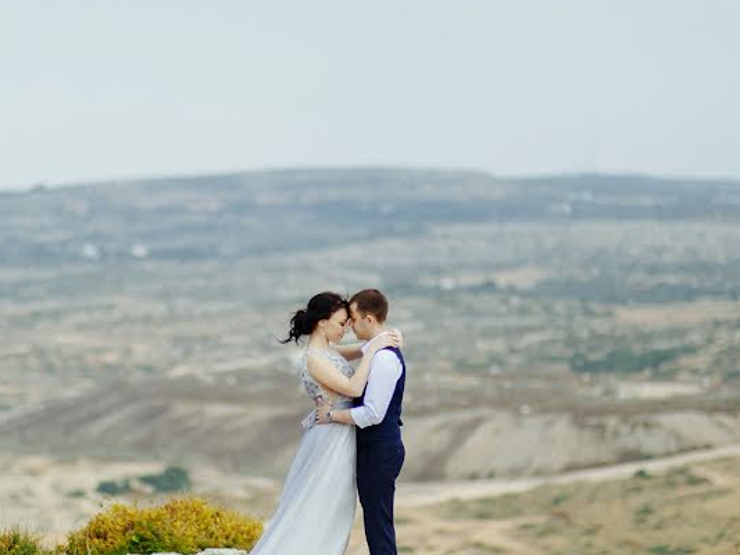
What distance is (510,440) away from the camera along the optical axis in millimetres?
62178

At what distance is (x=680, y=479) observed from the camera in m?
51.0

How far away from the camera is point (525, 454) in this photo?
2386 inches

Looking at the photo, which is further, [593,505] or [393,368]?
[593,505]

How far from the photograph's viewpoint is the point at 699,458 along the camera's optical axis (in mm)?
56968

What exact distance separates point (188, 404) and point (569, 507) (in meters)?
32.8

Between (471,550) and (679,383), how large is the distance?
42.9 m

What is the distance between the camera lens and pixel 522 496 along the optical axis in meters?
51.6

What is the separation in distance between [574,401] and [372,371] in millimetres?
64250

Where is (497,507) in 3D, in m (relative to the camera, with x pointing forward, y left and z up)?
(49.38, -4.92, -8.87)

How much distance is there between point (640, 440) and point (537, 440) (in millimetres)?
4798

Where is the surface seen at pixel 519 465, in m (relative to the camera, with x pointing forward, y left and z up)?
(59.50, -6.94, -8.73)

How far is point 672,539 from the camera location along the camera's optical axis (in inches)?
1602

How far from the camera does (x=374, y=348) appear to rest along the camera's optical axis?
889cm

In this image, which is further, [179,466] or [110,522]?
[179,466]

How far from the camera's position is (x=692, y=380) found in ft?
265

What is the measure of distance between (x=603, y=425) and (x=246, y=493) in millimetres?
19893

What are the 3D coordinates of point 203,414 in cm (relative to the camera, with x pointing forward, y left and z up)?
(7255, 951, -781)

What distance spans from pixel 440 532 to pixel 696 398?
3038cm

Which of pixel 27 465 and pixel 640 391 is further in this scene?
pixel 640 391

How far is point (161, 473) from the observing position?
58.1 metres

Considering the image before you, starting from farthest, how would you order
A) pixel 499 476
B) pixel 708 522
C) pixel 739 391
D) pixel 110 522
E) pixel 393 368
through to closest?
pixel 739 391 → pixel 499 476 → pixel 708 522 → pixel 110 522 → pixel 393 368

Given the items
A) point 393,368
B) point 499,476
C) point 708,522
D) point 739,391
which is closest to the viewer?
point 393,368
